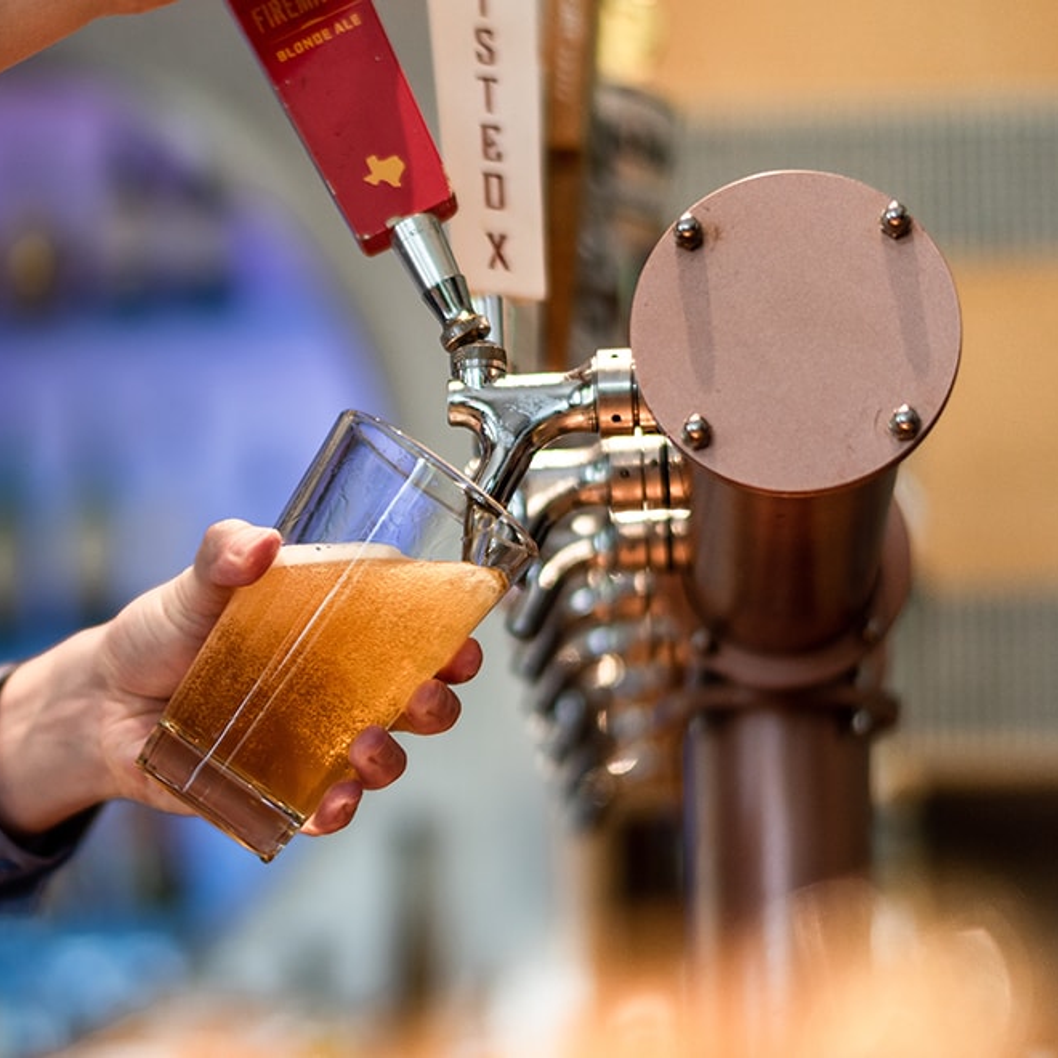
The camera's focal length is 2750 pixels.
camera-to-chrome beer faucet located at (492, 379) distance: 99.3 cm
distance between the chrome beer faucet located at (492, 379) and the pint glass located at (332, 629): 10.7 cm
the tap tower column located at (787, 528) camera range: 97.0 cm
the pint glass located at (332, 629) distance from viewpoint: 98.6 cm
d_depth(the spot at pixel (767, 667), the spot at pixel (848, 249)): 20.4 cm
